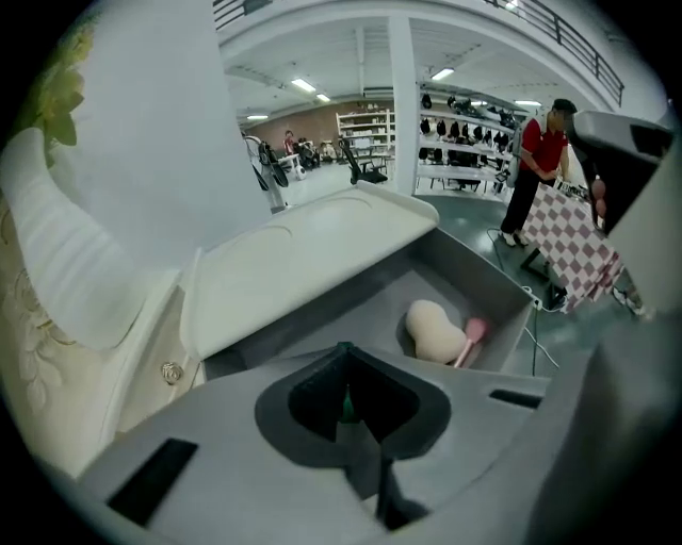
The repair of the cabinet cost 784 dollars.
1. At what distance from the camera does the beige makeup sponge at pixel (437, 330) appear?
0.106 m
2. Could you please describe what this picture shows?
A wide-angle view from a gripper shows an open drawer with a few small items inside, in a large bright room with shelves and people in the background.
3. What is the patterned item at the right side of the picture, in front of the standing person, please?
A checkered cloth
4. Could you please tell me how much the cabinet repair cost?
The cabinet repair cost 784 dollars.
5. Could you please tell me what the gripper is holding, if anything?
Nothing that can be seen
